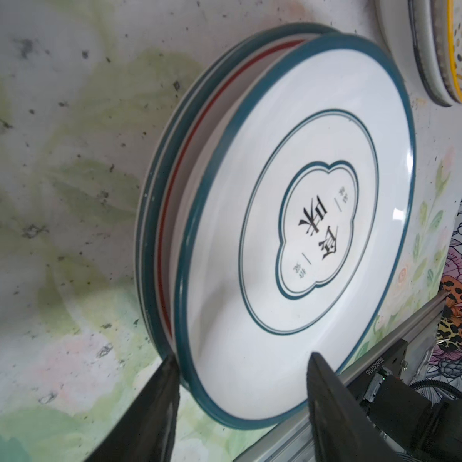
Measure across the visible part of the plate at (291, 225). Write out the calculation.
Actual size ≈ 16.3 cm
Edge pixels: (228, 425), (350, 36)
Size in the image = √((350 − 228)² + (425 − 36)²) = 408 px
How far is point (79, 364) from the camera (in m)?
0.12
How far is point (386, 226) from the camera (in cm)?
18.8
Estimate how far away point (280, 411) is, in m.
0.14
